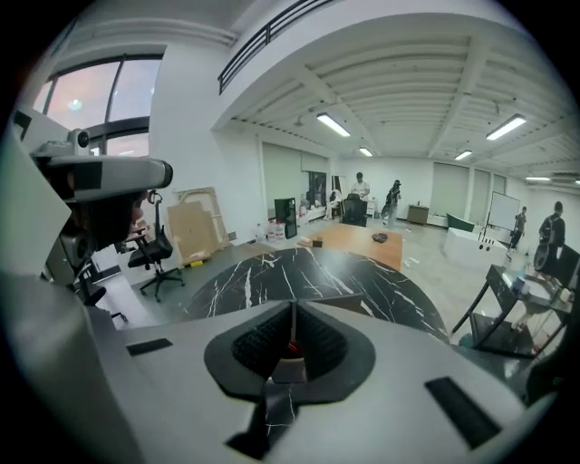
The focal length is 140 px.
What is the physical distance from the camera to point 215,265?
7.483 feet

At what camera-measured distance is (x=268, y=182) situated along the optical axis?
3.872m

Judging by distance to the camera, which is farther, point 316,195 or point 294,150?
point 316,195

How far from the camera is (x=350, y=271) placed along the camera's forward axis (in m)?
0.538

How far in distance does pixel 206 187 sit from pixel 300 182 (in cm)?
341.7

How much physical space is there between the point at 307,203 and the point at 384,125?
380.3 centimetres

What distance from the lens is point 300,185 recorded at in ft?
16.616

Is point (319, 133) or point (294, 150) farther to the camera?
point (294, 150)

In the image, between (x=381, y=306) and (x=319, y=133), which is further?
(x=319, y=133)

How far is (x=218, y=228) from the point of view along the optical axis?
286.9 cm

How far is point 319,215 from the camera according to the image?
5936mm

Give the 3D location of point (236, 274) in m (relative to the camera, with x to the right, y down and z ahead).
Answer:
(-0.253, 0.176, 0.571)

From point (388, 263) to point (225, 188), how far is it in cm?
326.9

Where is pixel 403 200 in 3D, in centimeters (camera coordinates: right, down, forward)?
(448.8, -137.8, 460.1)

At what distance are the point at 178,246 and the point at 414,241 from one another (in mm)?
5561

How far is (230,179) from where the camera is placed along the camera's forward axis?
2.918m

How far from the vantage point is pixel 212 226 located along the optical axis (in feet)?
8.917
